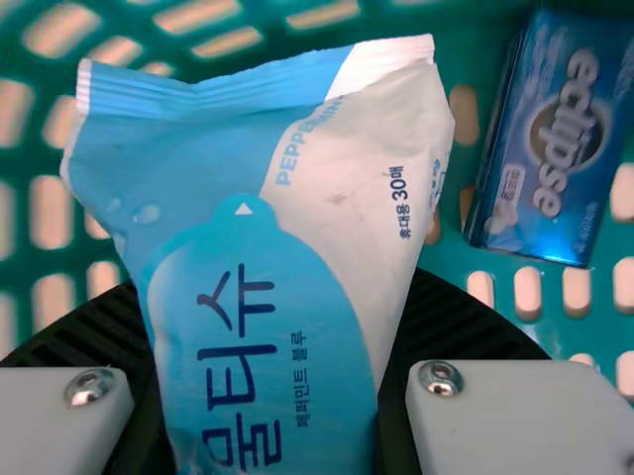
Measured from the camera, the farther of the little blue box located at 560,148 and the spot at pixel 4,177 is the little blue box located at 560,148.
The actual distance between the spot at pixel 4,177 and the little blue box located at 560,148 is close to 170 millimeters.
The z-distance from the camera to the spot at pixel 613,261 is 149 millimeters.
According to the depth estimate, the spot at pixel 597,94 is 125 millimeters from the camera.
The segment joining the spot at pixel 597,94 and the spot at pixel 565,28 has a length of 24 millimeters.
